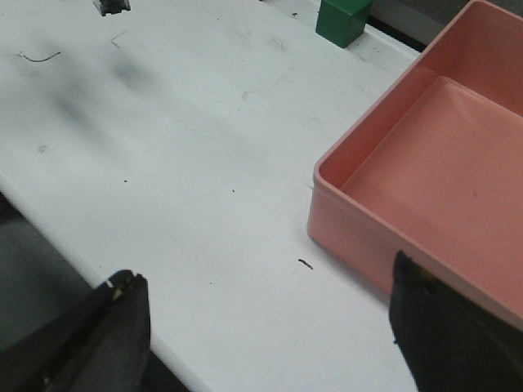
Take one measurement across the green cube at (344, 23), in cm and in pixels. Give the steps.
Physical span: about 6.3 cm
Edge pixels: (317, 23), (365, 23)
Span in pixels = 365 - 317 = 48 px
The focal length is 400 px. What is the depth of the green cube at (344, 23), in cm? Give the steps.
Depth = focal length * physical span / span in pixels = 400 * 6.3 / 48 = 52.5 cm
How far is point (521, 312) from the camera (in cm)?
35.6
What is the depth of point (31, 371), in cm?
6.7
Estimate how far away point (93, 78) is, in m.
0.474
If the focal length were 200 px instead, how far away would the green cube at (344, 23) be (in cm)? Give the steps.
Depth = focal length * physical span / span in pixels = 200 * 6.3 / 48 = 26.2 cm
